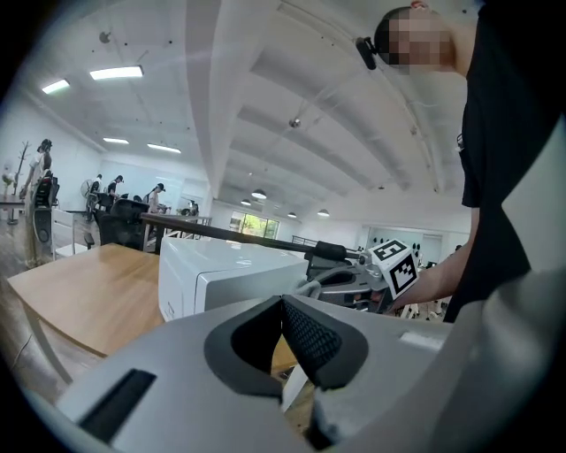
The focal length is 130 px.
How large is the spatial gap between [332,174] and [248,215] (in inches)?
148.15

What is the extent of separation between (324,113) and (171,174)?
540.0cm

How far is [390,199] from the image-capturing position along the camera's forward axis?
13.960 ft

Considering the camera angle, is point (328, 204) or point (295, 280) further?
point (328, 204)

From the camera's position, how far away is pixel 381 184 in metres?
4.316

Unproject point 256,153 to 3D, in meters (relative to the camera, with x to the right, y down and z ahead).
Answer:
(-0.864, -2.489, 4.114)

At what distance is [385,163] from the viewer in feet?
9.857

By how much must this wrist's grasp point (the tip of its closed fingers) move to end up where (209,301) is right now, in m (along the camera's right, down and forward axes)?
(-0.120, 0.060, 0.064)

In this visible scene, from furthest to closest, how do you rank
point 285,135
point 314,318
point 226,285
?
1. point 285,135
2. point 226,285
3. point 314,318

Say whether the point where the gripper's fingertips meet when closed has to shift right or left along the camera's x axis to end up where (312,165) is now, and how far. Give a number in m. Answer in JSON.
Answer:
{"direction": "right", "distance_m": 1.019}

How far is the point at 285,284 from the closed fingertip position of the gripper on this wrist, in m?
0.308

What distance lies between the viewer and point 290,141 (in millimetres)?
3302

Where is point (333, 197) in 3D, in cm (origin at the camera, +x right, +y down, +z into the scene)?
(236.6, -137.0, 586.3)

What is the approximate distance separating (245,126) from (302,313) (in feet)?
13.587

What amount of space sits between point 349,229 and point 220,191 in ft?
19.653

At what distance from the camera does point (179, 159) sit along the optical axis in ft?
13.437

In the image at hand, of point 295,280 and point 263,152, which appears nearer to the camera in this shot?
point 295,280

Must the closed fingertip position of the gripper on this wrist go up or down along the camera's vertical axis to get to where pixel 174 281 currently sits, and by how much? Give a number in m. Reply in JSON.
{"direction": "down", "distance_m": 0.065}

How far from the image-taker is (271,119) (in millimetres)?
2691

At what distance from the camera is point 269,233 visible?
5.784m

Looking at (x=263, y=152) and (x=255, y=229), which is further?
(x=255, y=229)

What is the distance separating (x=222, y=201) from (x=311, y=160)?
4.185 m

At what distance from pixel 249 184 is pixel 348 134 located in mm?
4351

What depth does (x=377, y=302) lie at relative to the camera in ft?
0.616

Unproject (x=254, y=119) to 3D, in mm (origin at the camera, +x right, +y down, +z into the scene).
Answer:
(-690, -2620, 2697)

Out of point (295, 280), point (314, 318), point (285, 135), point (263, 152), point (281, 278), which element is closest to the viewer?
point (314, 318)

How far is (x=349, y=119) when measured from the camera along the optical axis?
2.202 m
